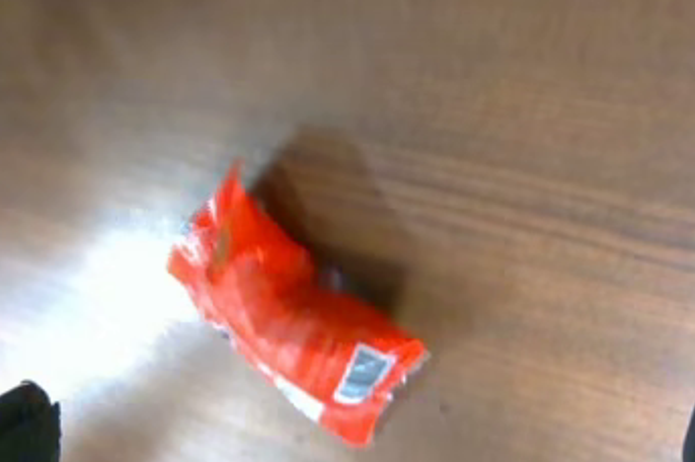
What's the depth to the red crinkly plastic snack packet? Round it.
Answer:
about 33 centimetres
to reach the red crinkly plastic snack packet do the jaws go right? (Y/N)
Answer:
N
